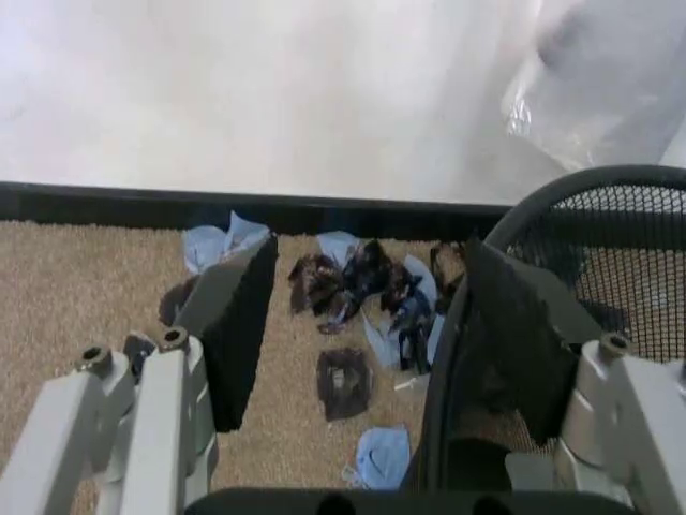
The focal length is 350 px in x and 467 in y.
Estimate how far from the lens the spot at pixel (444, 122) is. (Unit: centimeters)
35.6cm.
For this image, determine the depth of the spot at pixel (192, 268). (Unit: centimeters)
Somewhere near 43.3cm.
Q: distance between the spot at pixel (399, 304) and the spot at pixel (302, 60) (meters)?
About 0.225m.
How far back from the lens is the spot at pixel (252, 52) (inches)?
About 11.9in.
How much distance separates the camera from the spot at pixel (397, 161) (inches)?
It's about 15.3in away.
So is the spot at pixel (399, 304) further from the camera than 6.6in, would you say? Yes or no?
Yes
